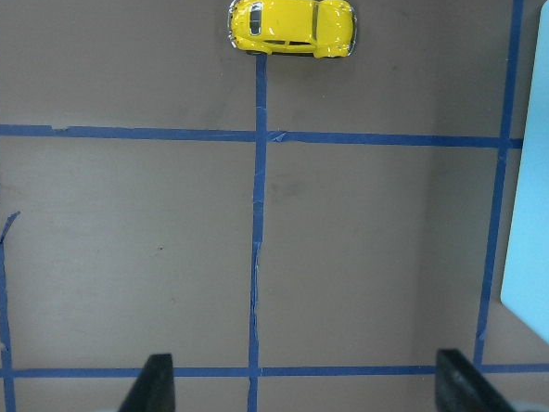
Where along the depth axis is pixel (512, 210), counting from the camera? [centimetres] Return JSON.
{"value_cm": 43.4}
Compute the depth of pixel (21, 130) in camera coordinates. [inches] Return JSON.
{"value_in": 15.3}
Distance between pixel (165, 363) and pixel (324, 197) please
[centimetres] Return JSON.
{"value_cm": 30.0}
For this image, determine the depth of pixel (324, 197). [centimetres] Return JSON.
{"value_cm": 41.9}
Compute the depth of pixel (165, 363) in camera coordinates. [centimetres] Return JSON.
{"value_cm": 13.7}
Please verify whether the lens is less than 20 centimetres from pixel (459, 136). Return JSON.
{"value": false}
